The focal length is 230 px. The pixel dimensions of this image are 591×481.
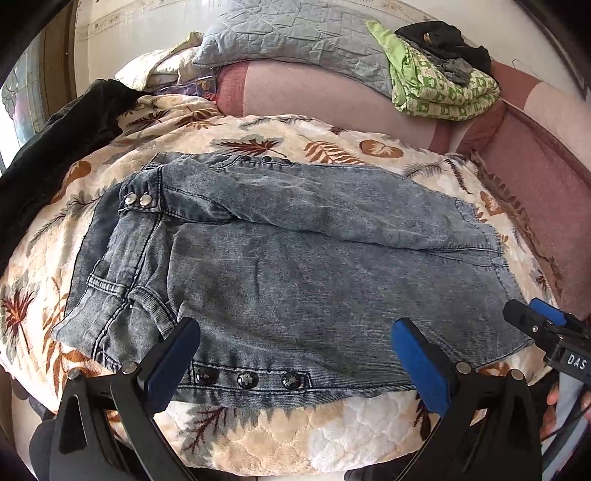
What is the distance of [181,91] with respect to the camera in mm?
492

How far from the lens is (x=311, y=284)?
210mm

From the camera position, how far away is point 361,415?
14.7 centimetres

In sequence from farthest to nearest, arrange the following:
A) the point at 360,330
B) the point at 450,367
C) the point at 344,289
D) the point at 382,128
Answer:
the point at 382,128, the point at 344,289, the point at 360,330, the point at 450,367

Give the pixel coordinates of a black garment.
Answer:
(74, 122)

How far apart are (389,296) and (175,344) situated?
7.86 inches

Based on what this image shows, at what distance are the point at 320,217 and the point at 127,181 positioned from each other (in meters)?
0.25

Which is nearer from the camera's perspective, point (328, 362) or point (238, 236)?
point (328, 362)

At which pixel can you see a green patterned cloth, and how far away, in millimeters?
(436, 85), 392 millimeters

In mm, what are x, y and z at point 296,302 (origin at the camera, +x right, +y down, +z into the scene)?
(2, 42, 195)

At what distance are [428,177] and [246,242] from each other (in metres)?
0.45

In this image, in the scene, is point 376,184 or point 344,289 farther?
point 376,184

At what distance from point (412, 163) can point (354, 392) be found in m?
0.53

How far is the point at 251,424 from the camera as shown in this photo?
13.5 centimetres

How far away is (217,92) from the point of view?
0.53 meters

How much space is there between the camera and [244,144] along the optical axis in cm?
39.8

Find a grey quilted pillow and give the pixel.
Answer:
[287, 33]

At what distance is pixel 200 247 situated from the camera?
0.706ft

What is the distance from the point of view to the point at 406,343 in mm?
92

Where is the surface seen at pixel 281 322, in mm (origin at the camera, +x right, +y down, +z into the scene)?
(-10, 56, 180)
